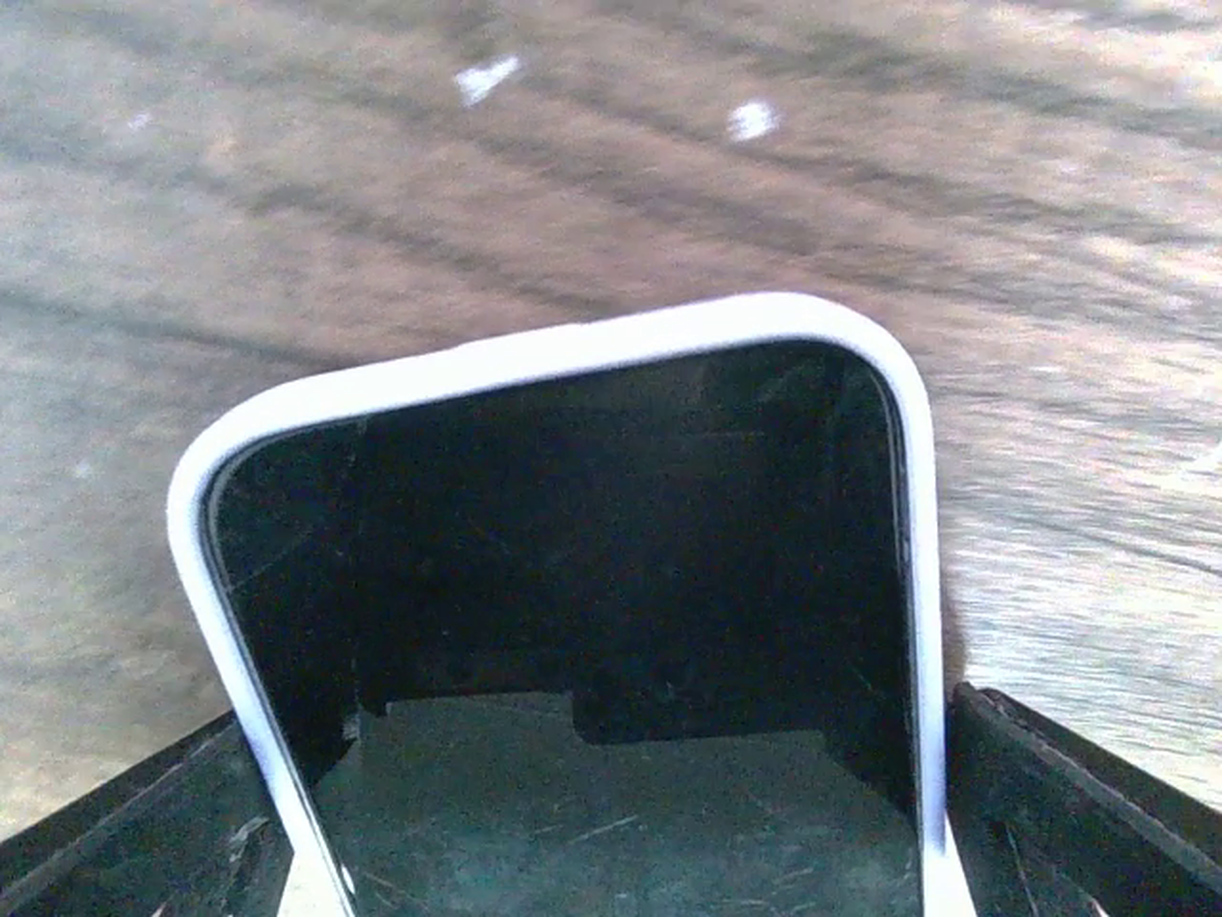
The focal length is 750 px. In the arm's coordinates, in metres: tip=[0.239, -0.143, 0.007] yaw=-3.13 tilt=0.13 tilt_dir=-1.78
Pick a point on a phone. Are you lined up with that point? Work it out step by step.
Phone: at (566, 606)
Spot straight below the gripper: (623, 737)
Gap right in the image ≈ -0.007 m
Gap up in the image ≈ 0.020 m
Image right, in the arm's axes = (cos(yaw), sin(yaw)) = (cos(-3.13), sin(-3.13)) = (-1.000, -0.012)
Image up, in the arm's axes = (-sin(yaw), cos(yaw)) = (0.012, -1.000)
Move = gap right × image right + gap up × image up = -0.007 × (-1.000, -0.012) + 0.020 × (0.012, -1.000) = (0.007, -0.020) m
New position = tip + move = (0.239, -0.143) + (0.007, -0.020) = (0.246, -0.163) m
Distance to move = √(0.007² + (-0.020)²) = 0.021 m
Lined up (within 0.02 m)? 0.021 ≥ 0.02, so no
